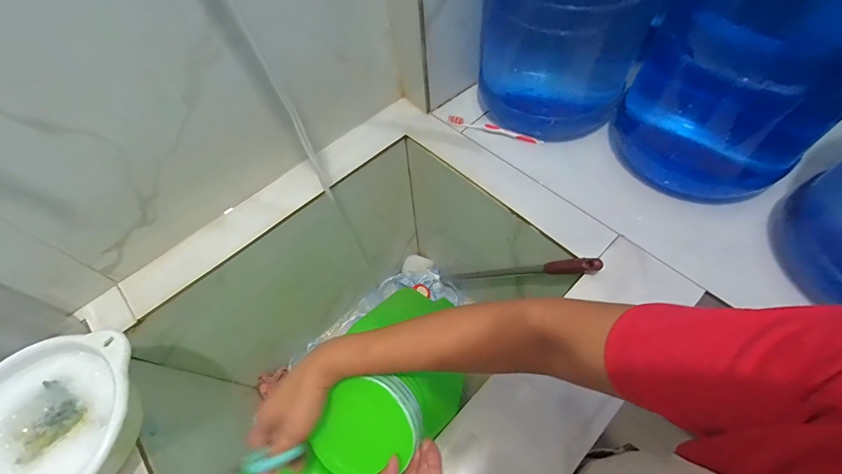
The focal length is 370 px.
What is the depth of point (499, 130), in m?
0.675
